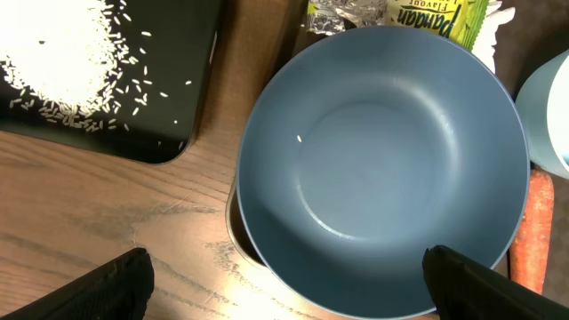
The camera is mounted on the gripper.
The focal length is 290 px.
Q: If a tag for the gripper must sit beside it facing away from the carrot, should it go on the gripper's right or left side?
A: left
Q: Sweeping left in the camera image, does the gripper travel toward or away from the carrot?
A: away from
